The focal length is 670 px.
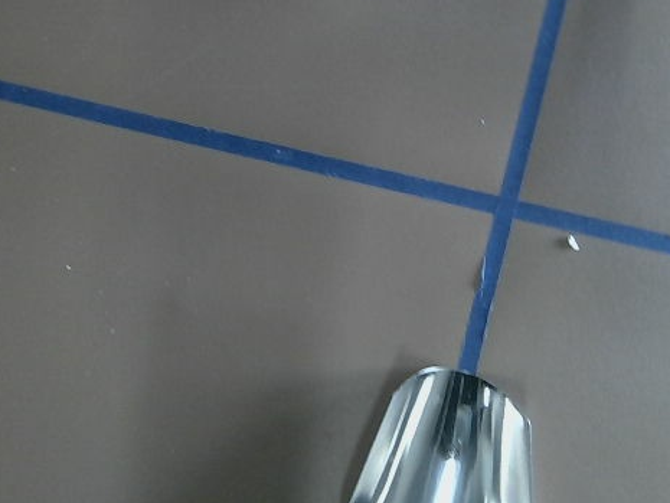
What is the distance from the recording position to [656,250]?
13.46 inches

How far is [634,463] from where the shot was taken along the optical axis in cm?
34.5

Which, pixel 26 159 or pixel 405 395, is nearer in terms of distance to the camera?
pixel 405 395

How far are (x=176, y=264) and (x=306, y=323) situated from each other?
75 mm

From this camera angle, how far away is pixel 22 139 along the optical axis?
1.185 feet

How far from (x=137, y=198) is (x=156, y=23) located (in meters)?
0.09

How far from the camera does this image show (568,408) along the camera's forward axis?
1.138 ft

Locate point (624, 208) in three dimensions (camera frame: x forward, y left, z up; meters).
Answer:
(0.343, -0.153, 0.023)

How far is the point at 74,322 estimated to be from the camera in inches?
14.23

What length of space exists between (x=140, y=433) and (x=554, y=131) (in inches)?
10.60

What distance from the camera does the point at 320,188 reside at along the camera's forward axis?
0.35 metres

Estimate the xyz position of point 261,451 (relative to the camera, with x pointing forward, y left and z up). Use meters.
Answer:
(0.357, 0.038, -0.105)

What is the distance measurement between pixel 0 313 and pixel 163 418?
0.10 meters

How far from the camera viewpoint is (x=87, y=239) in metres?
0.36

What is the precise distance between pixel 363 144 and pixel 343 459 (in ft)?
0.54

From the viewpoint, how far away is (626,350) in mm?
344

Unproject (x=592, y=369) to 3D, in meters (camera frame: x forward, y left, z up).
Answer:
(0.345, -0.136, -0.063)

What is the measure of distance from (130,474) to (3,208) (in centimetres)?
15.5

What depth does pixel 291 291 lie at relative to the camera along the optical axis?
354mm
